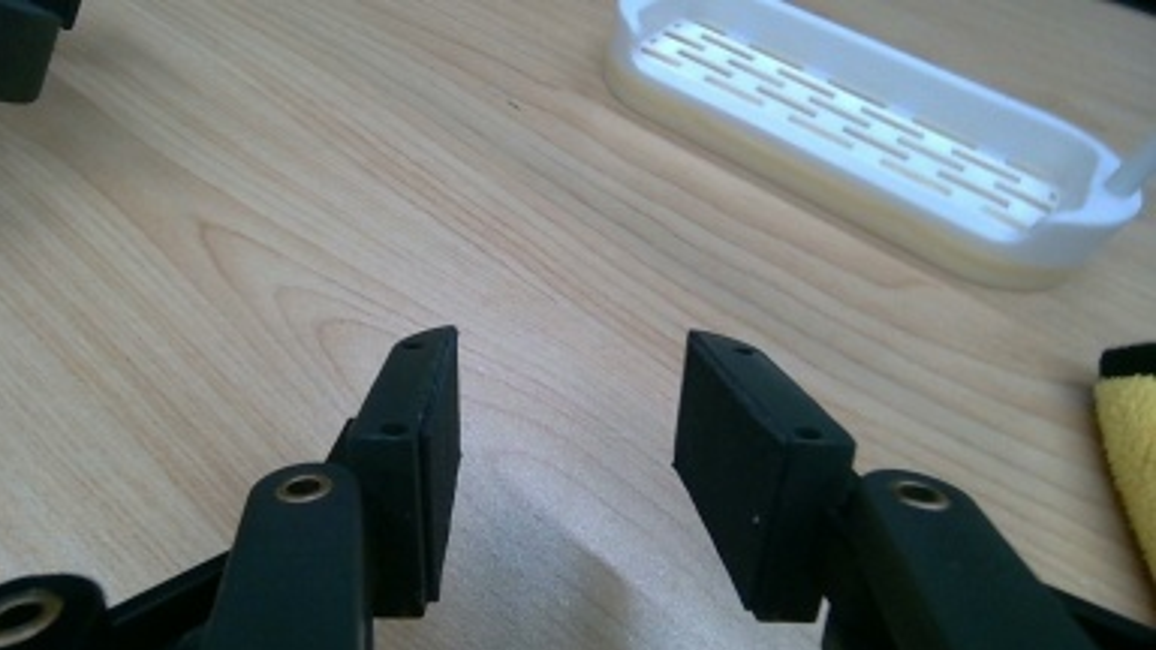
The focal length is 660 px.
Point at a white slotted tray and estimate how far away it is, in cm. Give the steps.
Pixel: (874, 136)
Edges: (611, 36), (1116, 233)
Apparent size = √((1116 − 611)² + (233 − 36)²) = 542 px
Actual size ≈ 15.7 cm
Depth = focal length × actual size / apparent size = 660 × 15.7 / 542 = 19.1 cm
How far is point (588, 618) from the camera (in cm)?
11.4
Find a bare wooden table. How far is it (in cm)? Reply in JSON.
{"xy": [182, 272], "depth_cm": 15.3}
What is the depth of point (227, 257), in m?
0.16
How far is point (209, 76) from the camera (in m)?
0.21
